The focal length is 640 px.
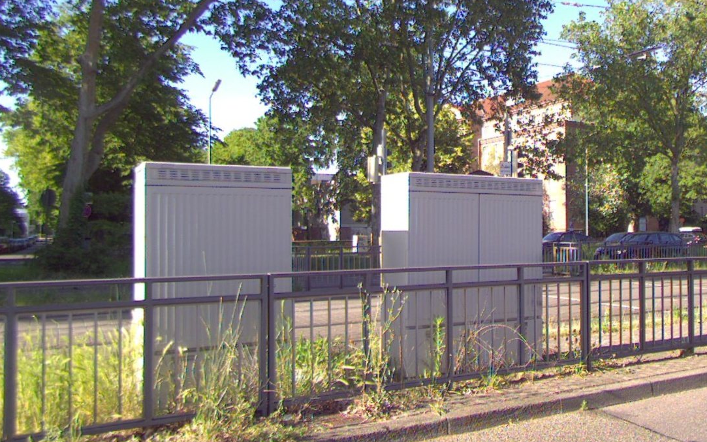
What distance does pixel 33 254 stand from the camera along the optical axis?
19.1m

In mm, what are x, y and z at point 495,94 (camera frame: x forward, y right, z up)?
(28056, 6320, 5404)

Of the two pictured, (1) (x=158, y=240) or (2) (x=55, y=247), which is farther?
(2) (x=55, y=247)

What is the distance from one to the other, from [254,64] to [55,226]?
26.7ft

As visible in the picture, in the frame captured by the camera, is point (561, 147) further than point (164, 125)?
No

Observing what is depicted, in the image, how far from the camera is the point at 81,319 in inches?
389

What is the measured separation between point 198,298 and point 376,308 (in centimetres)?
164

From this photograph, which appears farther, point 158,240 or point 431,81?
point 431,81

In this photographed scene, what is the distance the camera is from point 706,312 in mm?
8454

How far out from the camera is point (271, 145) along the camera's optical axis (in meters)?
71.3

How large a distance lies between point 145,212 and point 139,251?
0.81 feet

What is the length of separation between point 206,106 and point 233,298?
3256cm

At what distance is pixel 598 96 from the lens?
34.4 m

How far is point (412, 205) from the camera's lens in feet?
17.0

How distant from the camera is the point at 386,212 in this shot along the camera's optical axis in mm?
5457

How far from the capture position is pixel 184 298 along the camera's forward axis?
421 cm

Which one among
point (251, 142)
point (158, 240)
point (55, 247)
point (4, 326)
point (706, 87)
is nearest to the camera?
point (158, 240)

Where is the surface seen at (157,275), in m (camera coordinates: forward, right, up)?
(4.11, -1.17, -0.32)

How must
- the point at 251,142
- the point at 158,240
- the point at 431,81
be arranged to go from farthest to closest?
the point at 251,142, the point at 431,81, the point at 158,240

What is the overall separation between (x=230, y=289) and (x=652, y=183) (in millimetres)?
61231

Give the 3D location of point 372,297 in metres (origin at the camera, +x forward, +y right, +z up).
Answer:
(4.49, 0.14, -0.51)

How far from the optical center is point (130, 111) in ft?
134

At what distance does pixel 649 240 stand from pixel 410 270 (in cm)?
1745
